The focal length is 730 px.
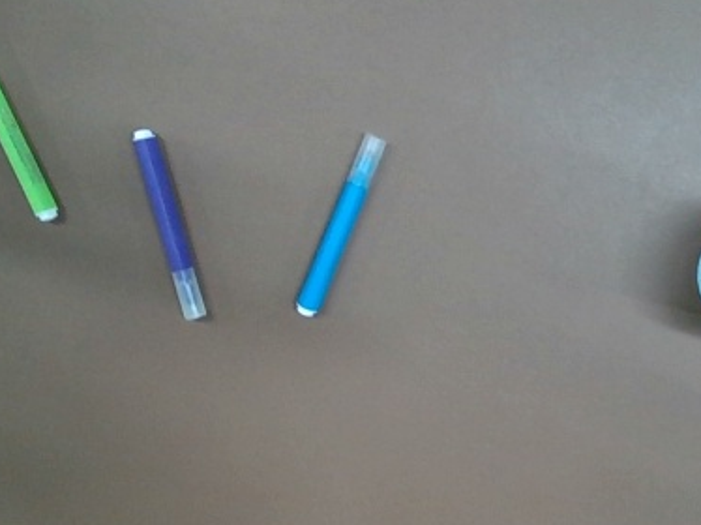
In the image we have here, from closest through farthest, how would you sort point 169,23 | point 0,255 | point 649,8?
point 649,8, point 169,23, point 0,255

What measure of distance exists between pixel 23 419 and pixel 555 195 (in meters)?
0.420

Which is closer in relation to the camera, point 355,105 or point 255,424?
point 355,105

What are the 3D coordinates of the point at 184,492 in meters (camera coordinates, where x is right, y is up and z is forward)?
(-0.125, -0.174, 0.552)

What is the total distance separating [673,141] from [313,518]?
0.377m

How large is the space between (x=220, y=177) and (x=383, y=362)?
172 mm

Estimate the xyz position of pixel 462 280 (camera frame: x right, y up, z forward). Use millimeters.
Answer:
(79, -13, 506)

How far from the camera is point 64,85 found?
0.510 meters

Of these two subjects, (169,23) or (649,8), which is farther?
(169,23)

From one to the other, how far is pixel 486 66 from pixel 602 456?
0.292 meters

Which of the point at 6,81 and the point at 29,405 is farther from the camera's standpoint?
the point at 29,405

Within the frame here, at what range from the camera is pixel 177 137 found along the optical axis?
509mm

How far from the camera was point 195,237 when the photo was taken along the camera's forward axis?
1.704ft

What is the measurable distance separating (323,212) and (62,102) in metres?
0.189

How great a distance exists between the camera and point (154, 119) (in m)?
0.508

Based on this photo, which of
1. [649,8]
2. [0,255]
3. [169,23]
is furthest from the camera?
[0,255]

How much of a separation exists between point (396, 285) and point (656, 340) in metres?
0.191

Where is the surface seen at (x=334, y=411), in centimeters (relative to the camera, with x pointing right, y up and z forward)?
(-1.1, -11.0, 53.1)

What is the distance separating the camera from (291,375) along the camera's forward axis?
529 millimetres

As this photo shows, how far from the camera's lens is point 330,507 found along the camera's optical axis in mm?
543

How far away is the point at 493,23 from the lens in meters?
0.477

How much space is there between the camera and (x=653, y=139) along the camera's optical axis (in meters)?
0.478

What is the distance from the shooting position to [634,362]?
19.81 inches
